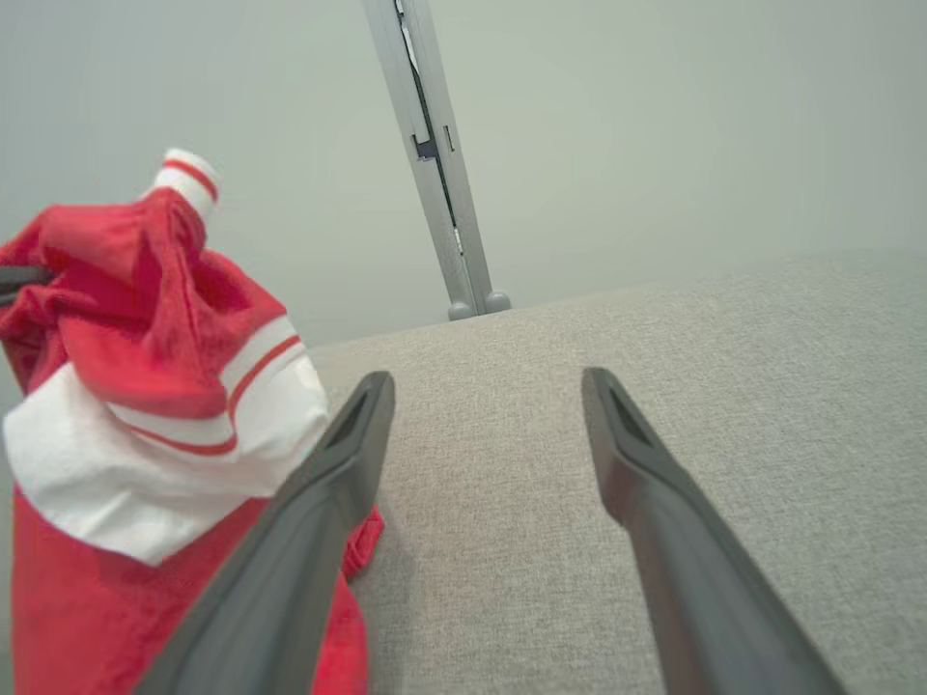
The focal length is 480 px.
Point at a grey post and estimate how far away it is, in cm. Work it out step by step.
Location: (433, 164)
Edges: (410, 162), (461, 147)
Size in pixels = √((461 - 410)² + (162 - 147)²) = 53 px
True size ≈ 7.6 cm
Depth = focal length · true size / size in pixels = 480 · 7.6 / 53 = 68.8 cm
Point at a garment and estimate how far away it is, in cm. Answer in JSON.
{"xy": [142, 386], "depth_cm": 13.2}
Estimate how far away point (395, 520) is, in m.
0.24
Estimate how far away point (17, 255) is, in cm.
16.3
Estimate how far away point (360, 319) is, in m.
0.80
